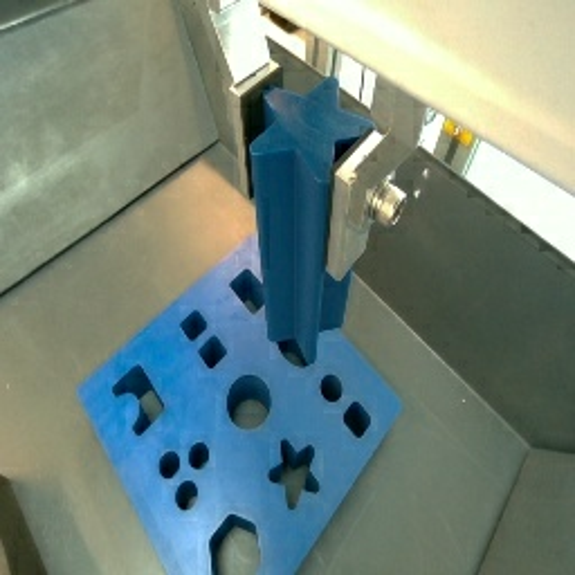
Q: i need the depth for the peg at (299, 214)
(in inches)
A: 4.9
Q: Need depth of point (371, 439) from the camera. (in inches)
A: 13.1
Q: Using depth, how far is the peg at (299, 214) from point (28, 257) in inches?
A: 18.5
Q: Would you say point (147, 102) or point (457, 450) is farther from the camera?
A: point (147, 102)
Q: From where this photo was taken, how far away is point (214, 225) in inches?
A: 20.1
